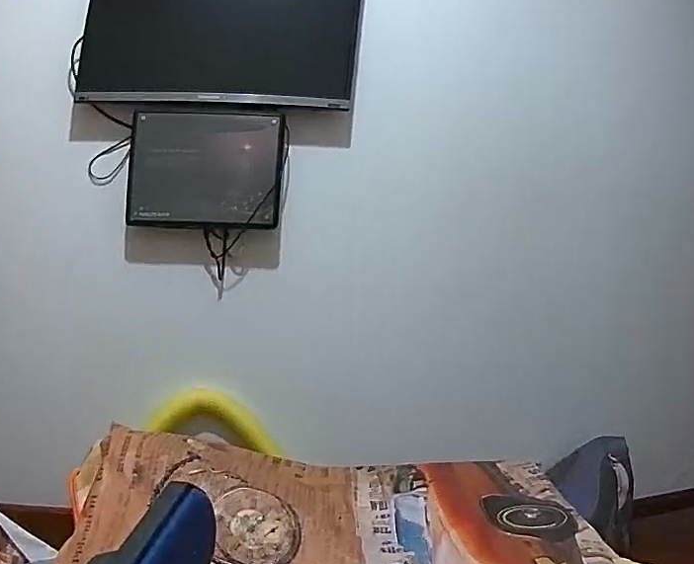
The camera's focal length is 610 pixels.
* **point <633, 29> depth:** 165.9 centimeters
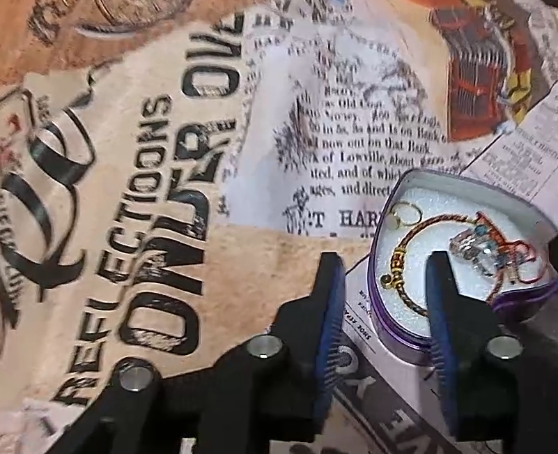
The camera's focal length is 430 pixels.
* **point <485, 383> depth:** 6.9 centimeters
